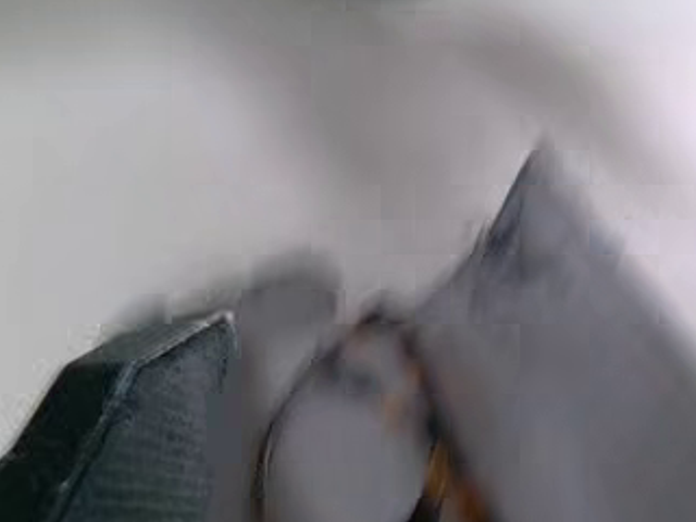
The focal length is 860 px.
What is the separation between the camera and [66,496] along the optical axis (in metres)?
0.065

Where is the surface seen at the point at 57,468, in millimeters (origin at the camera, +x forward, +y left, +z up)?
(67, 22, -16)

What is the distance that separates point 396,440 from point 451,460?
0.045ft

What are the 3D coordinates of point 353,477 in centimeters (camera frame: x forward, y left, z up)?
(19.8, -0.2, -5.0)

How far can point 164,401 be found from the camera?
82 millimetres

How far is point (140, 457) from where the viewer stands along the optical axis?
75 millimetres

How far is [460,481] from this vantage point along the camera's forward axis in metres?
0.195

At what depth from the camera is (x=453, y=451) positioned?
7.88 inches

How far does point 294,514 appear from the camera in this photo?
0.193 m

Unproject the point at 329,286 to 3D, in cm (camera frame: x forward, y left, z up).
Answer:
(23.3, 0.4, -0.7)

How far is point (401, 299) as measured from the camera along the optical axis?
22.9 centimetres

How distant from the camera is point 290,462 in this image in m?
0.202

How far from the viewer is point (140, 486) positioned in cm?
7.5
